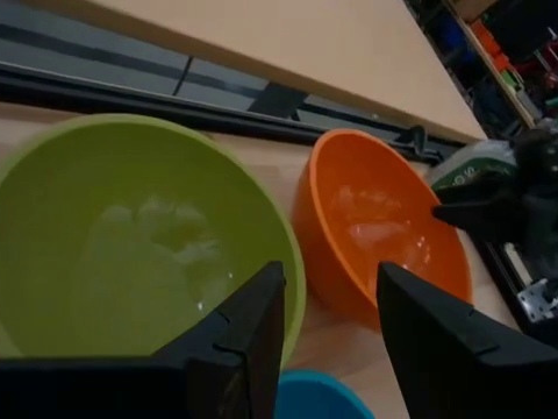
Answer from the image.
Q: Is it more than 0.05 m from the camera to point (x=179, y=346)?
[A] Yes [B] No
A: [A] Yes
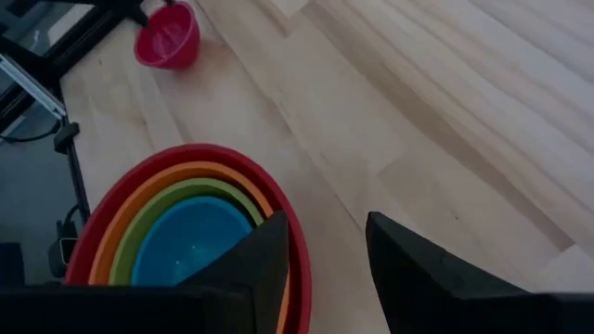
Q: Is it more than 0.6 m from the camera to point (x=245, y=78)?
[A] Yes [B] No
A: [B] No
